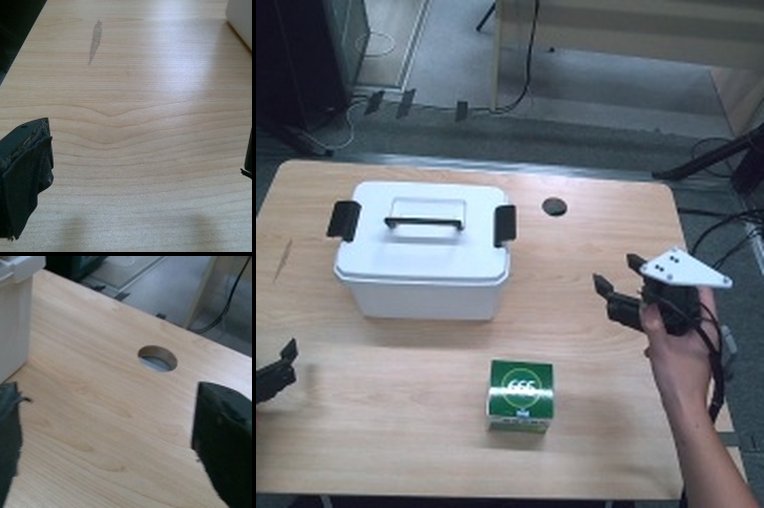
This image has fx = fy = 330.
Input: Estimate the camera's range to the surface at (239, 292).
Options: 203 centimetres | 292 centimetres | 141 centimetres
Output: 203 centimetres
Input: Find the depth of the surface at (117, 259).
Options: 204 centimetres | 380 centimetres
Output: 204 centimetres
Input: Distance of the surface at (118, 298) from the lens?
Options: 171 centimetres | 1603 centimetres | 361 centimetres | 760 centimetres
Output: 171 centimetres
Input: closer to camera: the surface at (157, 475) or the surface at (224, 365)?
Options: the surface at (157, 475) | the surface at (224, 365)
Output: the surface at (157, 475)
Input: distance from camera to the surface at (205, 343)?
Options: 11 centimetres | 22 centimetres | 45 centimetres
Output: 45 centimetres
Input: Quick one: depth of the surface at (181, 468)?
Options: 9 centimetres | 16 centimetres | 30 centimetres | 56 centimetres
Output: 30 centimetres
